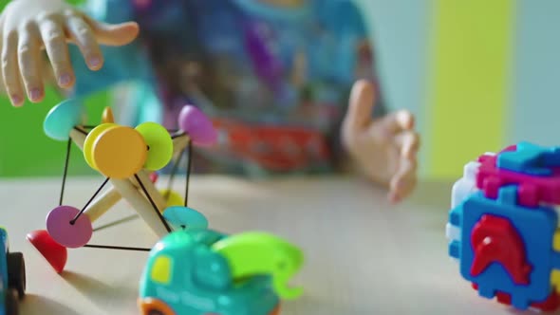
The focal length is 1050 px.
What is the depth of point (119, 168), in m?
0.686
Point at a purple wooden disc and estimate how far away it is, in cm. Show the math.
Position in the image: (68, 229)
Endpoints: (48, 213), (88, 239)
Apparent size = sqrt((88 - 48)^2 + (239 - 213)^2) = 48 px
Real size: about 3.3 cm
Depth = focal length * real size / apparent size = 1050 * 3.3 / 48 = 72.2 cm
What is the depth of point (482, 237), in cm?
71.8
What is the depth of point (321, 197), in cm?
100.6
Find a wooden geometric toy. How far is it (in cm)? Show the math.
Position in the image: (122, 176)
Endpoints: (28, 236), (206, 119)
Apparent size = sqrt((206 - 28)^2 + (236 - 119)^2) = 213 px
Real size: about 15.0 cm
Depth = focal length * real size / apparent size = 1050 * 15.0 / 213 = 73.9 cm
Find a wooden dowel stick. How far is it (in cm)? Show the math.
Position in the image: (140, 205)
Endpoints: (118, 179), (165, 234)
Apparent size = sqrt((165 - 118)^2 + (234 - 179)^2) = 72 px
Real size: about 5.2 cm
Depth = focal length * real size / apparent size = 1050 * 5.2 / 72 = 75.8 cm
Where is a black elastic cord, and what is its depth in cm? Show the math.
Position in the image: (65, 170)
Endpoints: (60, 205), (70, 138)
Apparent size = sqrt((70 - 60)^2 + (205 - 138)^2) = 68 px
Real size: about 5.0 cm
Depth = focal length * real size / apparent size = 1050 * 5.0 / 68 = 77.2 cm
